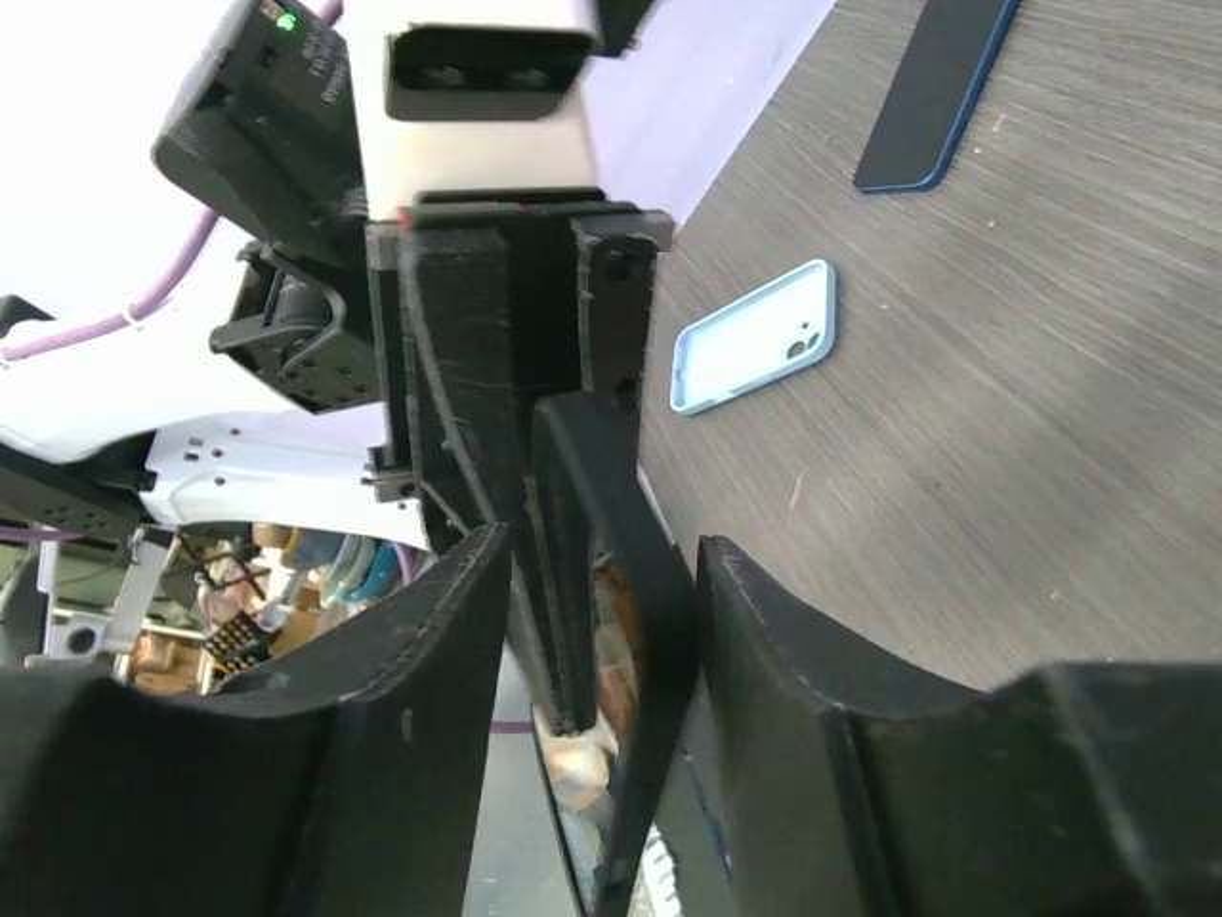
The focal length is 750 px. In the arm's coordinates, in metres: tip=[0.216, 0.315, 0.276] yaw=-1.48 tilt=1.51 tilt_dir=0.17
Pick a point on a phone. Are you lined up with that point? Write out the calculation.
Phone: at (774, 333)
Going straight down, the gripper lands at: (1148, 740)
Offset right in the picture ≈ -0.131 m
Offset up in the picture ≈ 0.300 m
Picture right, in the arm's axes = (cos(yaw), sin(yaw)) = (cos(-1.48), sin(-1.48)) = (0.091, -0.996)
Picture up, in the arm's axes = (-sin(yaw), cos(yaw)) = (0.996, 0.091)
Move = offset right × picture right + offset up × picture up = -0.131 × (0.091, -0.996) + 0.300 × (0.996, 0.091) = (0.287, 0.158) m
New position = tip + move = (0.216, 0.315) + (0.287, 0.158) = (0.503, 0.473) m
Length of the move = √(0.287² + 0.158²) = 0.328 m
Lined up (within 0.02 m)? 0.328 ≥ 0.02, so no
